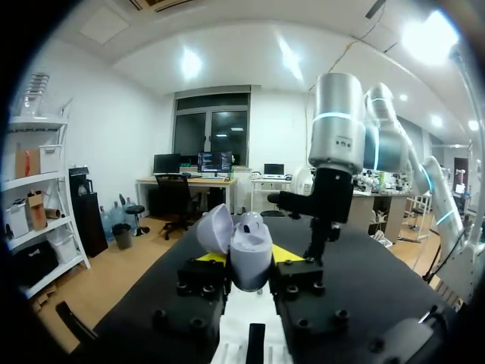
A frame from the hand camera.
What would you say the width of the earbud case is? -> roughly 2.4 centimeters
